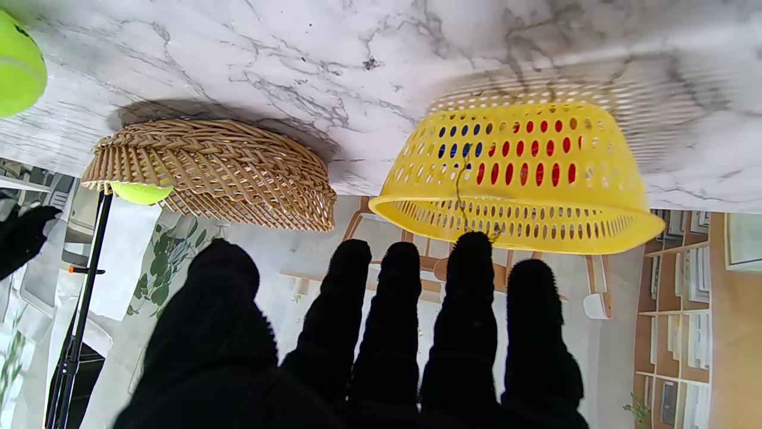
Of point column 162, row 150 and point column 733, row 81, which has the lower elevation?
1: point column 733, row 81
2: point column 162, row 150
1: point column 733, row 81
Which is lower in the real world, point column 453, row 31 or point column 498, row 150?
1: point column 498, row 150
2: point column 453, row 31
2: point column 453, row 31
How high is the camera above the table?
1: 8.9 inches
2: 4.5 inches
2: 4.5 inches
